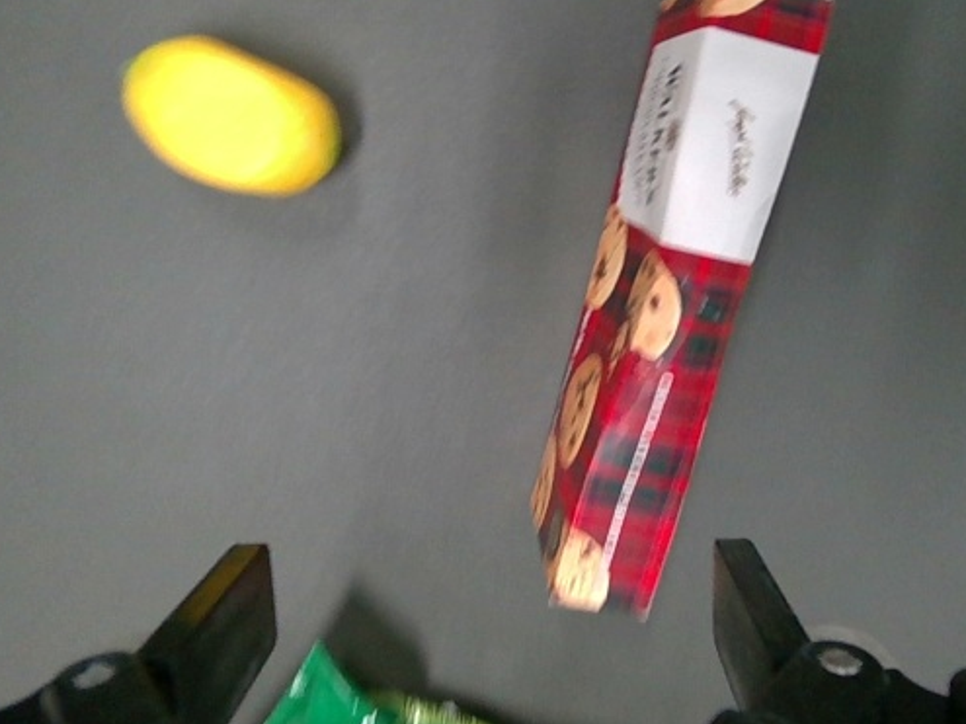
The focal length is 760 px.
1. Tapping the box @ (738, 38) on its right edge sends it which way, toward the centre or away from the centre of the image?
toward the centre
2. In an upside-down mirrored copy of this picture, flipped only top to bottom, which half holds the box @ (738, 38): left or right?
right
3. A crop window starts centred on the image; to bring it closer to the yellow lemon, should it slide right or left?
left
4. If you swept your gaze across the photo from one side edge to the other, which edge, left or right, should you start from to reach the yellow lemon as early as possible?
left
